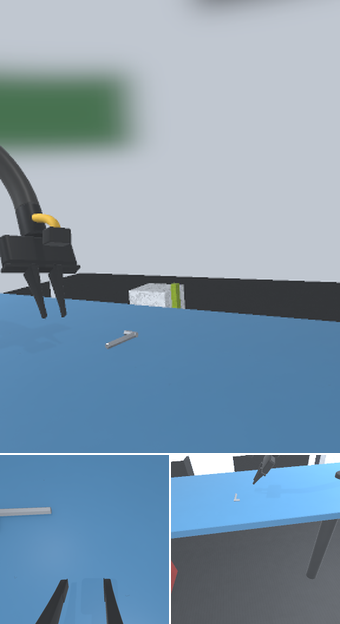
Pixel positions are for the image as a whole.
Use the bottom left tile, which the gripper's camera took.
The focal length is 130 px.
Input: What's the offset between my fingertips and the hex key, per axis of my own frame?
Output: Seen from the gripper's frame, the fingertips reach the hex key by moving 8.1 cm to the left, 4.2 cm up and 6.0 cm forward.
